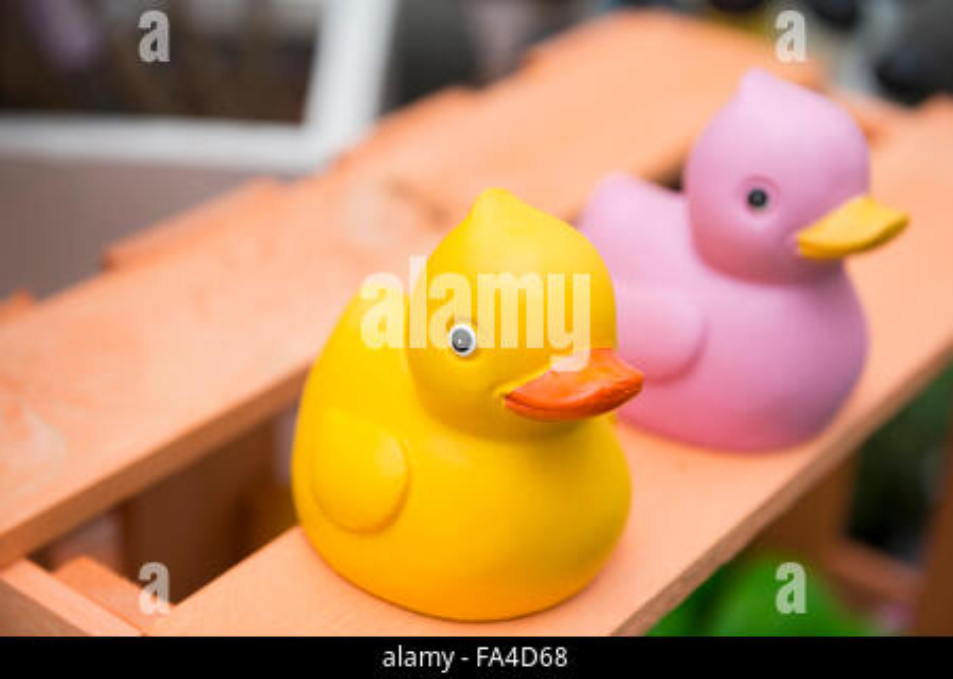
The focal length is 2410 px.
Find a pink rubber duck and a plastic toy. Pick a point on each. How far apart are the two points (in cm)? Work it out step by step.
Pink rubber duck: pixel (746, 270), depth ≈ 59.7 cm
Plastic toy: pixel (468, 431), depth ≈ 54.2 cm
Offset in the image plane ≈ 7.9 cm
Depth offset = 59.7 - 54.2 = 5.5 cm
Straight-line distance = √(offset in the image plane² + depth offset²) = √(7.9² + 5.5²) = 9.6 cm
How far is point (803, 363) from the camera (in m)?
0.60
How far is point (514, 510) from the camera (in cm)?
54.2
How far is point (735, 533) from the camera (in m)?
0.59
